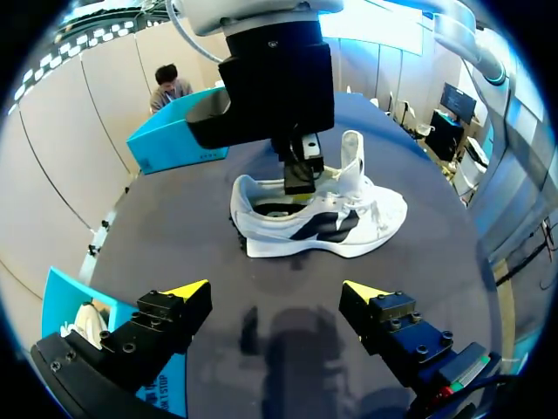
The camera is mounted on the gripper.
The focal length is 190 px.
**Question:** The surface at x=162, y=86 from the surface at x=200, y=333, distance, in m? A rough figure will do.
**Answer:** around 1.91 meters

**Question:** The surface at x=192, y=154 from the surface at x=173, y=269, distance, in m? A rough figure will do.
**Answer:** around 0.32 meters

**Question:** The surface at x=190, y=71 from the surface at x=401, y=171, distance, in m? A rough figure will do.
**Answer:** around 2.67 meters

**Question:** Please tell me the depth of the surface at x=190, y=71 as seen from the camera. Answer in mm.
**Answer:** around 1705 millimeters

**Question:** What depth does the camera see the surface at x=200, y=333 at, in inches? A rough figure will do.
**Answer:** around 8 inches

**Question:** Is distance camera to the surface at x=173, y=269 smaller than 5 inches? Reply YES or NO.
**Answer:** NO

